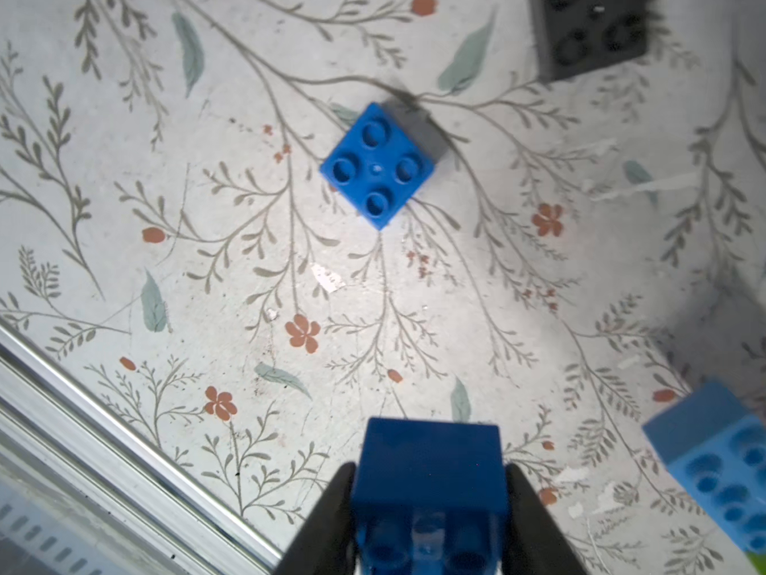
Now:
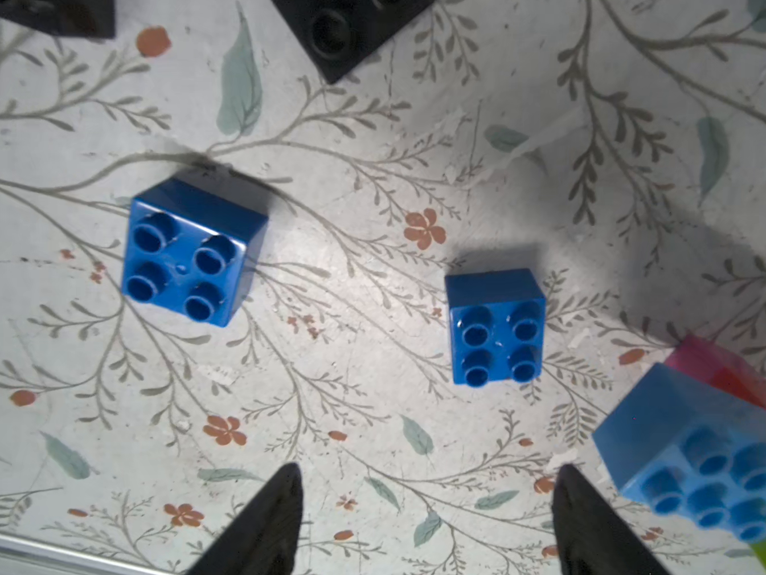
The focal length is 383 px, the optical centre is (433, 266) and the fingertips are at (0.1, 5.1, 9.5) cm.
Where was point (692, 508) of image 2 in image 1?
[719, 499]
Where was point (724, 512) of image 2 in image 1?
[744, 511]
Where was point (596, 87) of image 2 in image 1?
[714, 162]
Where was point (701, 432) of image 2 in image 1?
[749, 427]
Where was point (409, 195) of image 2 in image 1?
[549, 188]
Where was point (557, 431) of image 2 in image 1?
[579, 444]
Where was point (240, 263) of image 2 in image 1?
[416, 185]
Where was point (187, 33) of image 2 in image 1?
[450, 9]
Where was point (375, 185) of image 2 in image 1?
[527, 170]
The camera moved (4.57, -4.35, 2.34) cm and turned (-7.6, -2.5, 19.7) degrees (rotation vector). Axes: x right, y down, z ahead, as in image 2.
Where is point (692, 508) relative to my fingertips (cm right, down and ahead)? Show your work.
Match in image 1: (719, 499)
Lens distortion: small
Corrected for the turn = (719, 499) rotated by (7.6, 2.5, -19.7) degrees = (783, 334)
Parallax in y = 334 - 508 = -174 px
Pixels from centre = 334 - 266 = 68 px
Depth = (focal length * move down - pixels from centre * move ahead) / parallax = (383 * (-4.35) - 68 * 2.34) / (-174) = (-1666.05 - 159.12) / (-174) = -1825.17 / (-174) = 10.5 cm
Right of the camera: about 7.1 cm
Down from the camera: about 6.2 cm
From the fingertips = (right, down, depth) - fingertips = (7.1, 6.2, 10.5) - (0.1, 5.1, 9.5) = (7.0, 1.1, 1.0) cm
Is that point where the fingertips would close? no
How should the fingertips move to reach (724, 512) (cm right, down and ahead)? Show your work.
Match in image 1: (744, 511)
Lens distortion: small
Corrected for the turn = (744, 511) rotated by (7.6, 2.5, -19.7) degrees = (810, 337)
Parallax in y = 337 - 512 = -175 px
Pixels from centre = 337 - 266 = 71 px
Depth = (focal length * move down - pixels from centre * move ahead) / parallax = (383 * (-4.35) - 71 * 2.34) / (-175) = (-1666.05 - 166.14) / (-175) = -1832.19 / (-175) = 10.5 cm
Right of the camera: about 8.0 cm
Down from the camera: about 6.3 cm
From the fingertips = (right, down, depth) - fingertips = (8.0, 6.3, 10.5) - (0.1, 5.1, 9.5) = (7.9, 1.2, 1.0) cm
Is that point where the fingertips would close? no
